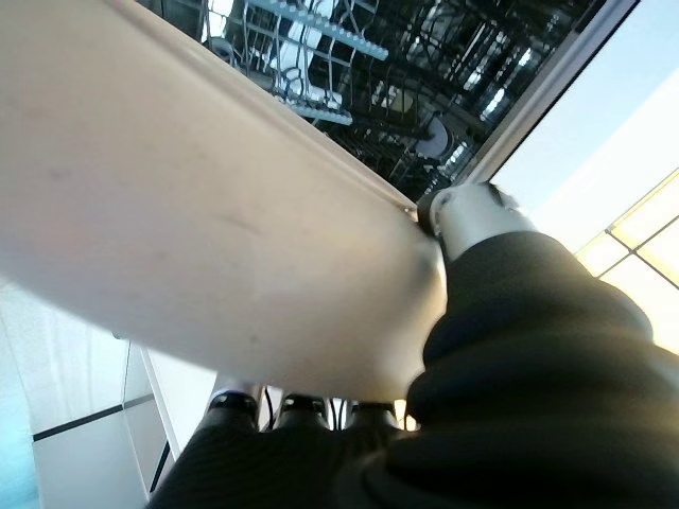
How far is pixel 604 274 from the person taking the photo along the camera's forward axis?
665mm

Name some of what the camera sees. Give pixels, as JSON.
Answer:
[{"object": "plate", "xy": [191, 211]}]
